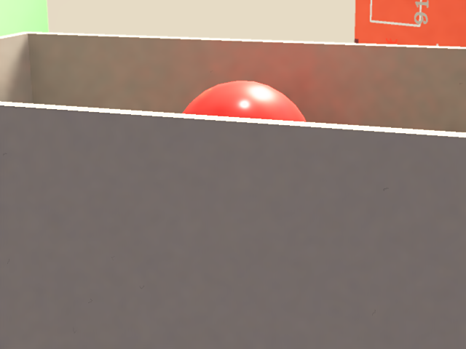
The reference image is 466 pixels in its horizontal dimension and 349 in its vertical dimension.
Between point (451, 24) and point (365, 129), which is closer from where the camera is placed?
point (365, 129)

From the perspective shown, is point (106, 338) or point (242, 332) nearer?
point (242, 332)

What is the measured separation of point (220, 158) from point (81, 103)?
0.838ft

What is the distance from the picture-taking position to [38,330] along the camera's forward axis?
0.320 meters

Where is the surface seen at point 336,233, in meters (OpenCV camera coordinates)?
(0.032, 0.018, 0.269)

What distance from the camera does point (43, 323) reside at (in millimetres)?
319

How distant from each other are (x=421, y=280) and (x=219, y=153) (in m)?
0.074

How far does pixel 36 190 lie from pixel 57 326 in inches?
2.02

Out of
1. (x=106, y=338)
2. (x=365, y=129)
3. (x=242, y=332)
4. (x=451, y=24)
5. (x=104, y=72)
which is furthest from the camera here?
(x=451, y=24)

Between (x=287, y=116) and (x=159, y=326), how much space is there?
130mm

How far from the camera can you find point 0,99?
0.495m

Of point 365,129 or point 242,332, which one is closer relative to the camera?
point 365,129

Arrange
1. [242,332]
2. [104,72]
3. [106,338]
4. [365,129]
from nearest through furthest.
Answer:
[365,129], [242,332], [106,338], [104,72]

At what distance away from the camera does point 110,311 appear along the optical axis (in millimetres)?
307

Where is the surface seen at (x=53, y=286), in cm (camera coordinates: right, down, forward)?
(-6.4, 4.0, 31.3)

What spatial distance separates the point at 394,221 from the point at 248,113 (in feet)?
0.449

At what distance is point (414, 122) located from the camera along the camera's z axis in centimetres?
44.8

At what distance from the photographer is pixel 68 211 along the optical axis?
0.302 metres

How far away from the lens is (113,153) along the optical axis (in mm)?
290

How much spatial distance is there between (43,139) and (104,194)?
0.028 m

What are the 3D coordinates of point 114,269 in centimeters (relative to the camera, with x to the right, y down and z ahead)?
(-4.1, 3.3, 30.2)

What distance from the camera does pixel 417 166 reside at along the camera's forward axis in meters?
0.255

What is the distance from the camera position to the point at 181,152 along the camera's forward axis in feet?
0.922
